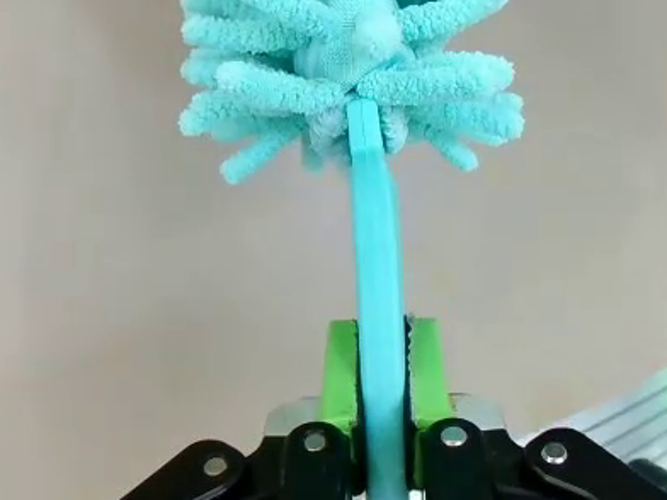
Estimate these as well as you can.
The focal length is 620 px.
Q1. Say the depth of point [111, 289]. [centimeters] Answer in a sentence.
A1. I'd say 38.2 centimeters.

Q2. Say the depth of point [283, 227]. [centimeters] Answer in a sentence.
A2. I'd say 40.7 centimeters.

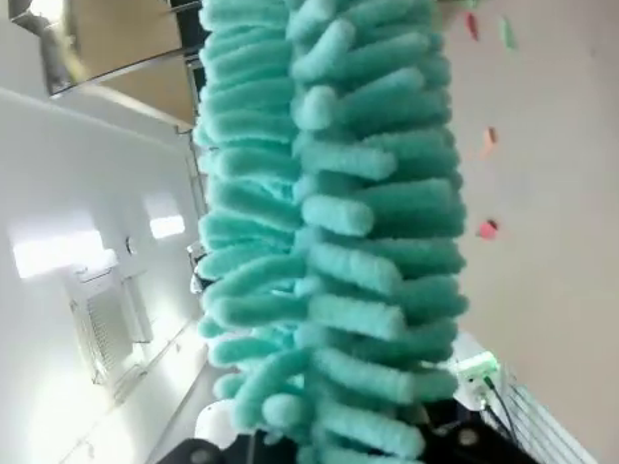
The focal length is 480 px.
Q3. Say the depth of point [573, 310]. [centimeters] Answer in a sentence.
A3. I'd say 32.2 centimeters.

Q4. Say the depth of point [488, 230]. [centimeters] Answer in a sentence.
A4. I'd say 48.9 centimeters.

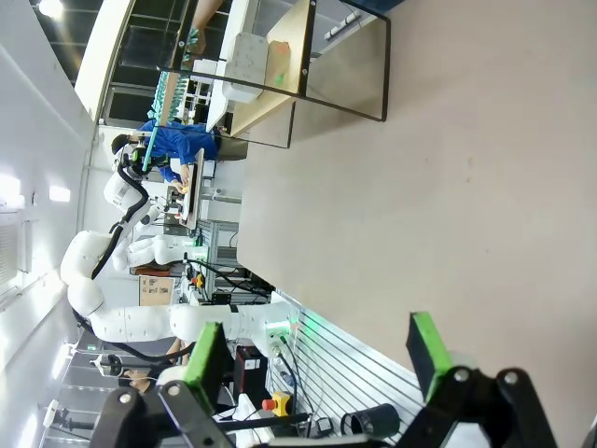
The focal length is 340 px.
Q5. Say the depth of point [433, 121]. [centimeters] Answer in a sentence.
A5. I'd say 42.4 centimeters.

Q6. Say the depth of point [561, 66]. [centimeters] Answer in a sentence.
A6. I'd say 24.3 centimeters.

